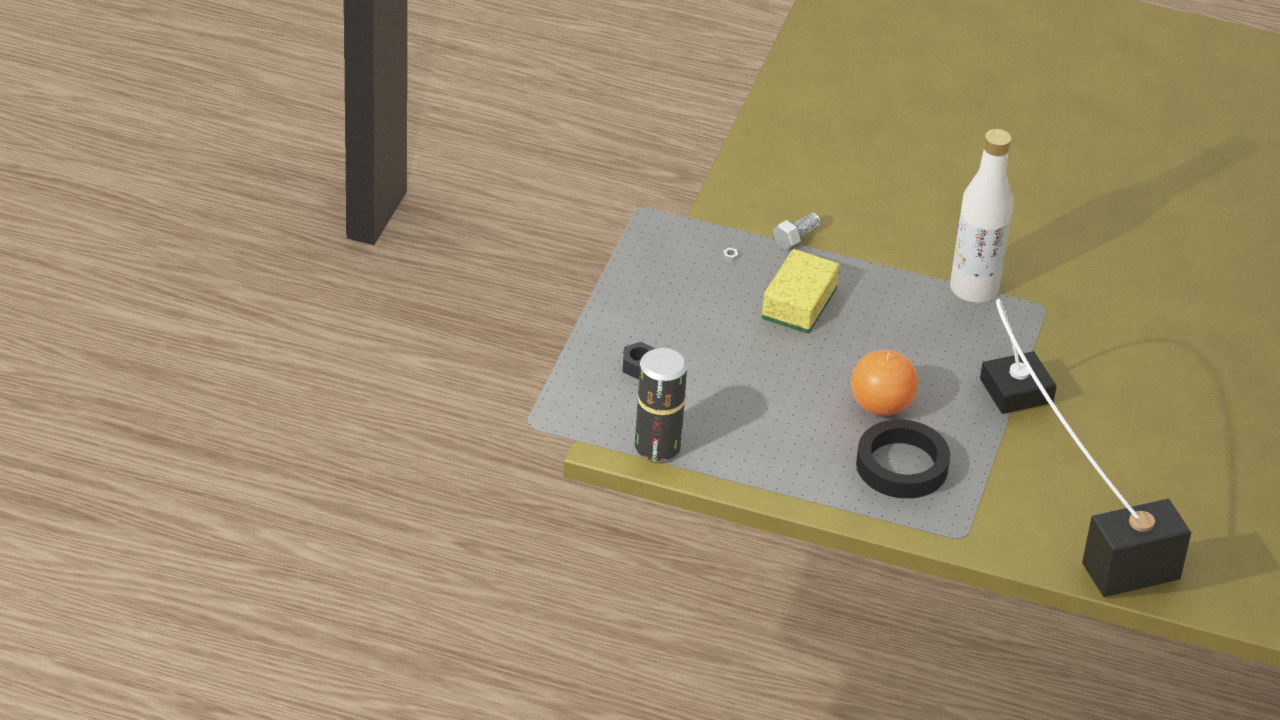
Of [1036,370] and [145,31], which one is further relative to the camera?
[145,31]

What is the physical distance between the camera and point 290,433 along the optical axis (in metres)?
5.01

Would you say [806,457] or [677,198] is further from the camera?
[677,198]

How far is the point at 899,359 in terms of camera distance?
3.80 m

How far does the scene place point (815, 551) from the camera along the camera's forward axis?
16.009ft

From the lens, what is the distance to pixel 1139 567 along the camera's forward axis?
11.868 feet

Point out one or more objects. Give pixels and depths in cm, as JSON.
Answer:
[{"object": "sponge", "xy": [800, 291], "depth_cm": 392.7}]

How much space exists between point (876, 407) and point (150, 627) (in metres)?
1.36

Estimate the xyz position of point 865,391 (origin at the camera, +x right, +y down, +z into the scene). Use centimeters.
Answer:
(25.9, 3.6, 379.4)

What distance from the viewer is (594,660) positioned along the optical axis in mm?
4696

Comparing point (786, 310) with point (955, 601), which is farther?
point (955, 601)

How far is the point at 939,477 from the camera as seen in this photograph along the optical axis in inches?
146.99

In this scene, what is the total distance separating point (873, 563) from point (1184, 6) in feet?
5.13

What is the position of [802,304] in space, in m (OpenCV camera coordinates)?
(0.192, -0.066, 3.909)

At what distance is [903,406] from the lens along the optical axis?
3.80m

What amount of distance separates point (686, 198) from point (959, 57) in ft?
3.86

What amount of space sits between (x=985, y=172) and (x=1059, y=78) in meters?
0.50

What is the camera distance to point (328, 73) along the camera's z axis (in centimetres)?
567.1
